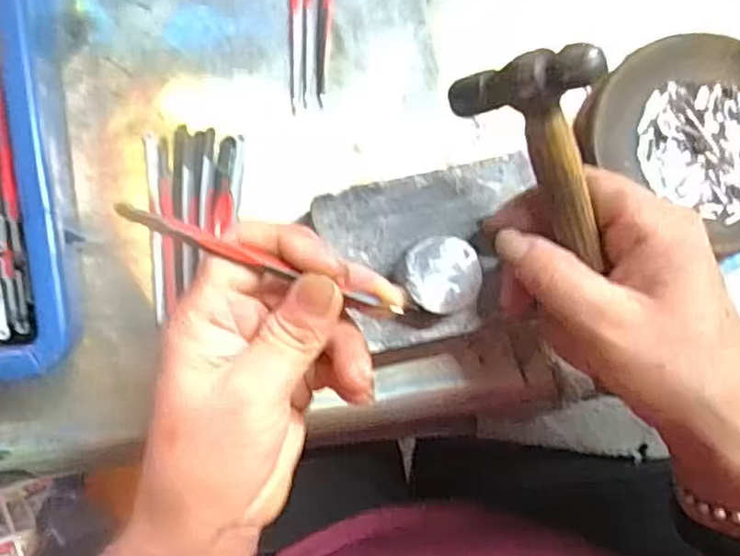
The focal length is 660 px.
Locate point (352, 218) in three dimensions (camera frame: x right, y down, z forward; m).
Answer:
(-0.009, -0.029, 0.318)

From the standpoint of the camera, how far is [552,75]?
0.819ft

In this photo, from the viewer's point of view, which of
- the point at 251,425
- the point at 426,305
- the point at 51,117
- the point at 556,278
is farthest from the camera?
the point at 51,117

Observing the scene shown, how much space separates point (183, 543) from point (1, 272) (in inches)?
6.31

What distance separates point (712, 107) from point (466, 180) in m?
0.145

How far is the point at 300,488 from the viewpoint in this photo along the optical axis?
48.7cm

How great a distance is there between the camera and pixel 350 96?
360 millimetres

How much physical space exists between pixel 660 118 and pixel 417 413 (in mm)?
200

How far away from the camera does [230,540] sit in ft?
0.815

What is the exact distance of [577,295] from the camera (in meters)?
0.262

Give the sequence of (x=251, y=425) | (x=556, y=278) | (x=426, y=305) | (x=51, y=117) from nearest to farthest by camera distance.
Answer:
(x=251, y=425), (x=556, y=278), (x=426, y=305), (x=51, y=117)

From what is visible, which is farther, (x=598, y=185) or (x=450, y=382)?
(x=450, y=382)

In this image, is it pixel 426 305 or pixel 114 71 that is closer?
pixel 426 305

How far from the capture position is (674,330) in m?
0.254

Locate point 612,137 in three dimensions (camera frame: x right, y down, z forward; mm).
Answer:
(124, -73, 359)

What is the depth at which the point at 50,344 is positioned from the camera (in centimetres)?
26.9

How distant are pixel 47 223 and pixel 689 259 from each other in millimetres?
257

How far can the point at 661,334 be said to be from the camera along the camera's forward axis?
0.252 metres

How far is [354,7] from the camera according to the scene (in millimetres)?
363

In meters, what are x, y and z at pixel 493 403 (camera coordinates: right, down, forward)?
(0.066, 0.069, 0.371)

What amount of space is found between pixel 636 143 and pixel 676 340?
0.146m

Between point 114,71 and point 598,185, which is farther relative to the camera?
point 114,71

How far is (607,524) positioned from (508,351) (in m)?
0.205
